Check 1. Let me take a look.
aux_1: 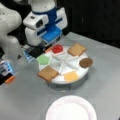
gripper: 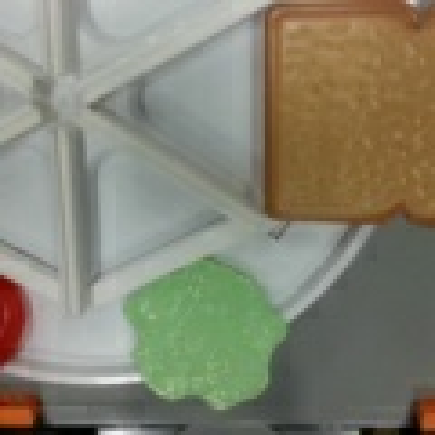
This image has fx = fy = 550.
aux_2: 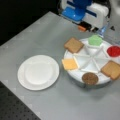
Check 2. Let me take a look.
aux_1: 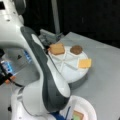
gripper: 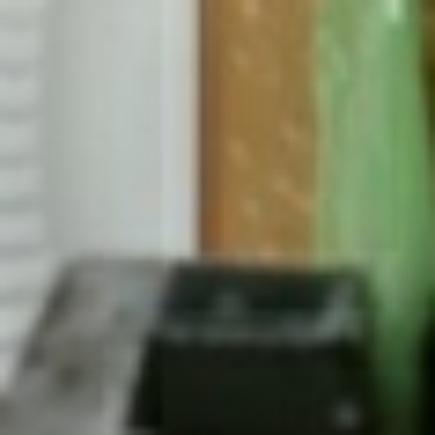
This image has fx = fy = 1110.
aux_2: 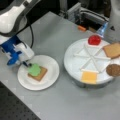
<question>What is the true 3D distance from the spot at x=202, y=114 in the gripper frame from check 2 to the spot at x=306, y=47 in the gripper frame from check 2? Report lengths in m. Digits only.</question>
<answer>0.018</answer>
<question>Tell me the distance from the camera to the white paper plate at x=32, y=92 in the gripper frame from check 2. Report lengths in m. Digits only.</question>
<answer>0.180</answer>
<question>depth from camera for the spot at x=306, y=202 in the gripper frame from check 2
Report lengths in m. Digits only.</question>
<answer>0.133</answer>
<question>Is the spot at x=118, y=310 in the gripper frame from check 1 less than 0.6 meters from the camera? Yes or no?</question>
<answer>yes</answer>
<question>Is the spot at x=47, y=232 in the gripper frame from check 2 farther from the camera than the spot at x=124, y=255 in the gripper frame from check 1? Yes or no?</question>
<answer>no</answer>
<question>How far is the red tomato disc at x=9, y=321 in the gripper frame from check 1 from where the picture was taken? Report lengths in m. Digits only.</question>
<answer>0.250</answer>
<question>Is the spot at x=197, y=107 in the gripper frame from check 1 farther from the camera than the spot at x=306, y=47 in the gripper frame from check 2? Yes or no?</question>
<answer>yes</answer>
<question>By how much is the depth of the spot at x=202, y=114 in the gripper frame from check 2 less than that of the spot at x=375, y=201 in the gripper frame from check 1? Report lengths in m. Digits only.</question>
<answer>0.077</answer>
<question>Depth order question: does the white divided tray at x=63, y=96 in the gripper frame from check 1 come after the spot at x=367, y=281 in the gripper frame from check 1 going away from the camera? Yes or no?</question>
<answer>no</answer>
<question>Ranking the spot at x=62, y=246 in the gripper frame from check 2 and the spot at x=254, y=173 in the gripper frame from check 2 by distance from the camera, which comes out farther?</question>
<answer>spot at x=62, y=246 in the gripper frame from check 2</answer>
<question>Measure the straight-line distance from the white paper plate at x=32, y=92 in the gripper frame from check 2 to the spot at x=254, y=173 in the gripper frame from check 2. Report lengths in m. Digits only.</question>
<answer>0.057</answer>
